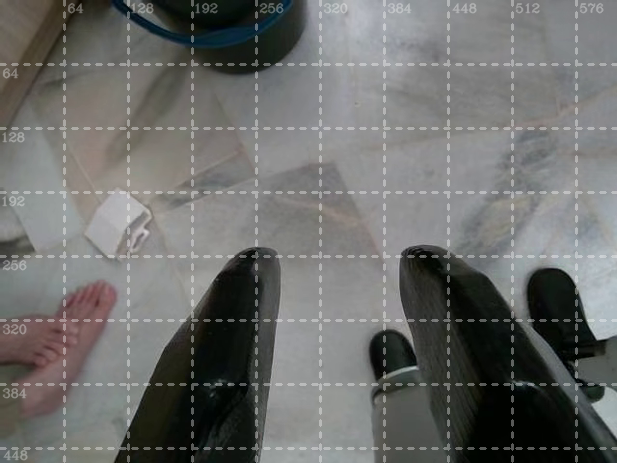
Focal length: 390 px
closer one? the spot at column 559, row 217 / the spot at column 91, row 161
The spot at column 559, row 217.
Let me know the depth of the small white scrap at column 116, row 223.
About 68.0 cm.
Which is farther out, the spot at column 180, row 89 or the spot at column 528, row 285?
The spot at column 180, row 89.
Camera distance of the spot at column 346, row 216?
About 64.7 cm.
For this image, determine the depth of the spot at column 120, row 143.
About 70.8 cm.
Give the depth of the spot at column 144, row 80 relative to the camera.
About 71.7 cm.
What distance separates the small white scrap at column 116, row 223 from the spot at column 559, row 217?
About 73.3 cm.
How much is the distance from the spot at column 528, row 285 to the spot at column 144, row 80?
About 74.9 cm.
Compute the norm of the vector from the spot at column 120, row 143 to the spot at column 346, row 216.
About 43.1 cm.
